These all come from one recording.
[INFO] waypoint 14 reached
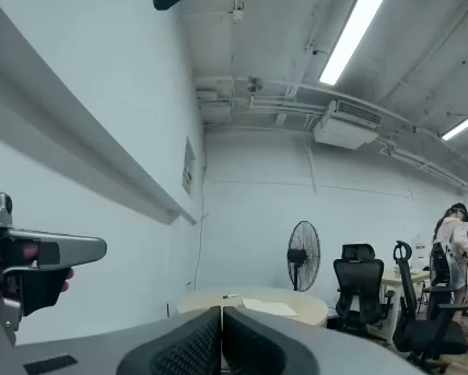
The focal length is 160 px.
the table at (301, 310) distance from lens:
0.77m
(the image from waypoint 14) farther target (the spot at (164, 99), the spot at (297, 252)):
the spot at (297, 252)
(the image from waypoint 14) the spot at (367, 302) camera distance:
1.17m
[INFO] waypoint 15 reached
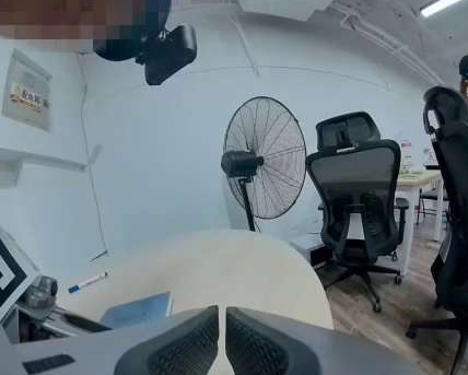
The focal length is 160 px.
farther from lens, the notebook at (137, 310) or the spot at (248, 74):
the spot at (248, 74)
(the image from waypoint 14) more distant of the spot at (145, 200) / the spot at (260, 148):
the spot at (260, 148)
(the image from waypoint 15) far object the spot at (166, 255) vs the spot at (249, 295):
the spot at (166, 255)
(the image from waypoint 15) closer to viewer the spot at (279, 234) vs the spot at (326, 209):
the spot at (326, 209)
